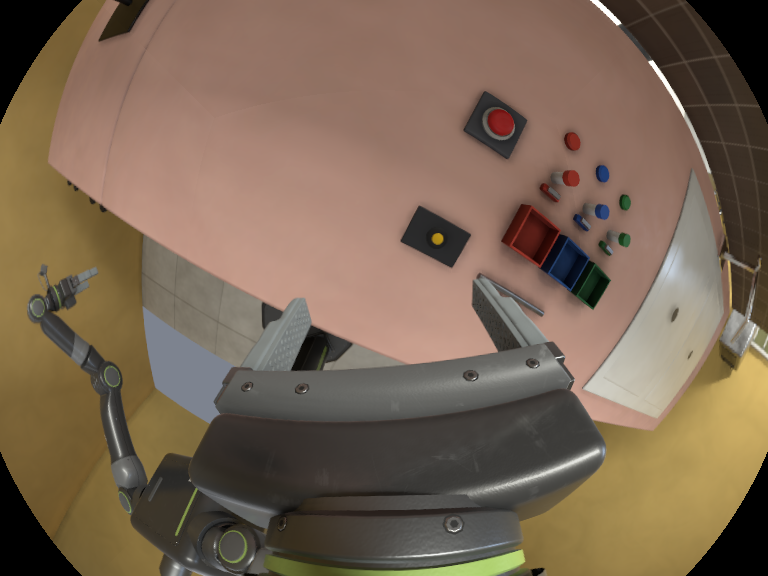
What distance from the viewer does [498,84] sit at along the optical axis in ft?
0.867

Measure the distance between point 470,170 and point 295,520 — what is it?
0.386 metres

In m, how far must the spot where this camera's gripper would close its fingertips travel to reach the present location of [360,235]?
0.218

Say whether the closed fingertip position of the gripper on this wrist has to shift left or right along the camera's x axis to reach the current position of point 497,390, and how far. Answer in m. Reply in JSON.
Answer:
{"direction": "right", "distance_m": 0.027}

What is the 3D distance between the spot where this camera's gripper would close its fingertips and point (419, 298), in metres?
0.239

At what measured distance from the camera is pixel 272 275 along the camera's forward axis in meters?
0.385

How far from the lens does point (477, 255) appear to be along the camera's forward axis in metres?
0.369

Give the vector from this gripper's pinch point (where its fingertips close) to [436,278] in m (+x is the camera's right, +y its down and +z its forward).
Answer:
(0.078, -0.024, 0.220)

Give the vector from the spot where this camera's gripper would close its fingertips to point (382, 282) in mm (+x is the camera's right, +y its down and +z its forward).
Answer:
(-6, -18, 224)

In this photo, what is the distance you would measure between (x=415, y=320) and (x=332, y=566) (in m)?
0.396

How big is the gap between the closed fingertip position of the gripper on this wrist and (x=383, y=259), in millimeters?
217

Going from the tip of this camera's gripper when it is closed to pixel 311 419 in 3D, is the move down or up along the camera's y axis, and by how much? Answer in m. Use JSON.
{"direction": "down", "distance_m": 0.027}

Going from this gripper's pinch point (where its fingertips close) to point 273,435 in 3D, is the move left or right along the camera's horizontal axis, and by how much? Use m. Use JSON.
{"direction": "left", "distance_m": 0.032}

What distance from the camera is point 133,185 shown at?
310mm

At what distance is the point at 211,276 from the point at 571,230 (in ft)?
5.948

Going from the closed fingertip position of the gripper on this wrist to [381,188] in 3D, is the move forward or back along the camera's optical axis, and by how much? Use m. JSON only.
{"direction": "forward", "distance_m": 0.171}

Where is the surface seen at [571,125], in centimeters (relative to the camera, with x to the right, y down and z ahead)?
(31.5, -27.3, 27.6)

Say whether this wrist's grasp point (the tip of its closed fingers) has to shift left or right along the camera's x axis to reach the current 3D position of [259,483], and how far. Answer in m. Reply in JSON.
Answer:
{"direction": "left", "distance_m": 0.032}

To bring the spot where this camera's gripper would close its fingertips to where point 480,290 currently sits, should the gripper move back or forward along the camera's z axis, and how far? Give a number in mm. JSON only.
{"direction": "back", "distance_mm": 22}

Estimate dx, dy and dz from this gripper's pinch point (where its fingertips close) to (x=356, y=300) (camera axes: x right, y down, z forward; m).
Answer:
(-0.047, 0.011, 0.236)
